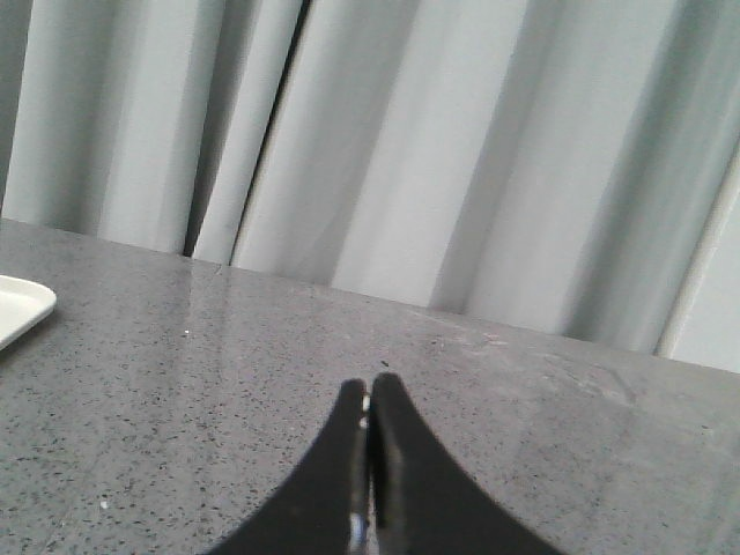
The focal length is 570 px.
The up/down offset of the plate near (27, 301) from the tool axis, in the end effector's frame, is 9.9 centimeters down.
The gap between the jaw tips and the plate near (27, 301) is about 38.6 centimeters.
